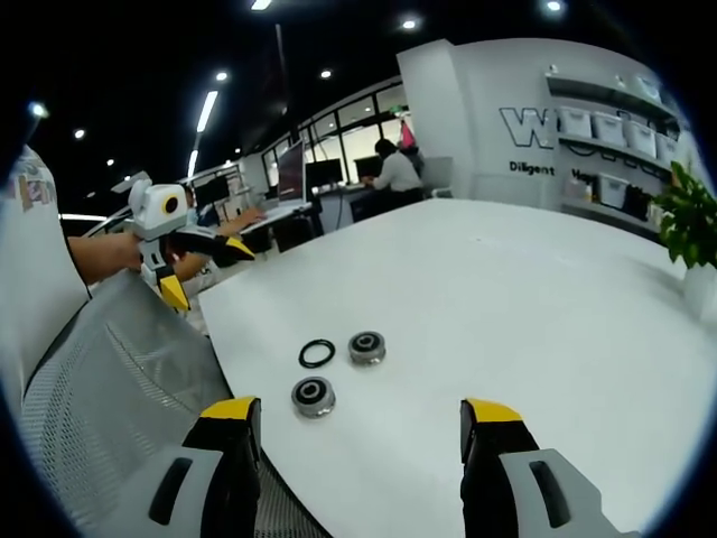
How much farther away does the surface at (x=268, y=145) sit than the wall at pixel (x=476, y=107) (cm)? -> 238.0
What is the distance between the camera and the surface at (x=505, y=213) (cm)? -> 74.0
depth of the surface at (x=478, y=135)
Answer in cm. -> 167.6
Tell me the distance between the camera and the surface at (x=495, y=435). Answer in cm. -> 6.4
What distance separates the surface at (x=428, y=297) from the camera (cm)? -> 35.3
